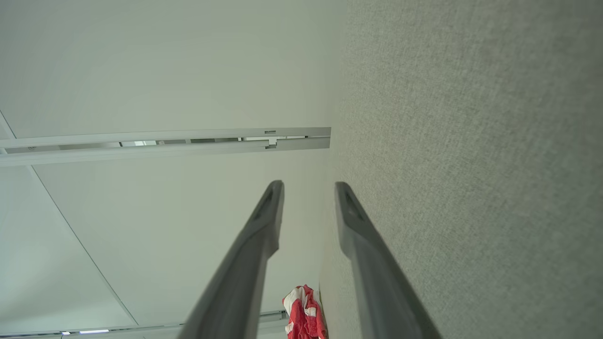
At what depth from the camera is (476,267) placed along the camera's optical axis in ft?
0.42

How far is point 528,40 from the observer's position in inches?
3.69

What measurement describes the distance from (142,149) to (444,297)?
74.2 centimetres

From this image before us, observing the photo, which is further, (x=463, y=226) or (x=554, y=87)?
(x=463, y=226)

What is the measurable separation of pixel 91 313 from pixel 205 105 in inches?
39.76

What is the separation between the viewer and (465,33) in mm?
126

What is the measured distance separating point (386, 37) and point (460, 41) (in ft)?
0.31

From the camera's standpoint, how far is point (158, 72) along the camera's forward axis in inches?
22.30

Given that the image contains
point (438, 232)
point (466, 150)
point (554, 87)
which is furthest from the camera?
point (438, 232)

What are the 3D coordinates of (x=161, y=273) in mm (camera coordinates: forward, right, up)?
(843, -517, -393)

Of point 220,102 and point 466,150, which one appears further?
point 220,102

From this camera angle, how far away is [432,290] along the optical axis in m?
0.17

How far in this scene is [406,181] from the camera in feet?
0.62

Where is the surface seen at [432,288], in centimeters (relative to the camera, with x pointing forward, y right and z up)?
(16.6, 9.5, -8.9)

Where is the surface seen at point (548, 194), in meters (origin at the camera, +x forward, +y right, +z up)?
(0.092, 0.102, -0.011)

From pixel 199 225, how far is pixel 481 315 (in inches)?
31.98

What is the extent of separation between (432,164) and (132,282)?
108.7 cm

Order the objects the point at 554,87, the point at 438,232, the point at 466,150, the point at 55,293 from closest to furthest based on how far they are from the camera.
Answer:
the point at 554,87, the point at 466,150, the point at 438,232, the point at 55,293

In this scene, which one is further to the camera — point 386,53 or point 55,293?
point 55,293

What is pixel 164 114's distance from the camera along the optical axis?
613 millimetres

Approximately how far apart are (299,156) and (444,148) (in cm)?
60.8

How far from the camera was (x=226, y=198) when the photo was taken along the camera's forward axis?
76.7 centimetres

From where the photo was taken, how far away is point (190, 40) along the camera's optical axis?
0.55 meters
